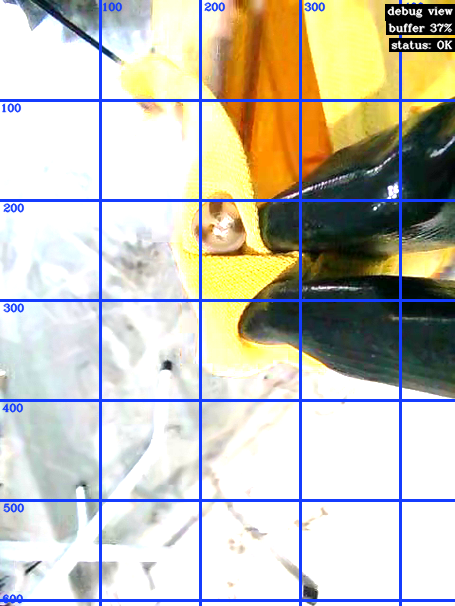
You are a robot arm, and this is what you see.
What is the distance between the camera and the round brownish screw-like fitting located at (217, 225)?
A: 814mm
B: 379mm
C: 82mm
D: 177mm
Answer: C
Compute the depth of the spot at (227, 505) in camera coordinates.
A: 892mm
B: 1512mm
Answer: A
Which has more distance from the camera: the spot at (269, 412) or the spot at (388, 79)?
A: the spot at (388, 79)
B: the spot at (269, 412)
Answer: B
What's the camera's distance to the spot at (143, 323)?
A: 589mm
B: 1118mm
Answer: B
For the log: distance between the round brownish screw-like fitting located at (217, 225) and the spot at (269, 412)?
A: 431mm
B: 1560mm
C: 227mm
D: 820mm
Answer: D
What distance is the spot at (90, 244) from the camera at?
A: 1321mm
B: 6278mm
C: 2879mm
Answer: A
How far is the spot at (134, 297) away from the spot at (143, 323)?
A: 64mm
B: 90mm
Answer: B
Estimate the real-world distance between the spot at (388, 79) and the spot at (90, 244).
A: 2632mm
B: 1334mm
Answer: B
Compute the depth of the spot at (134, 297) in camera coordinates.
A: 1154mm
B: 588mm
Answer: A
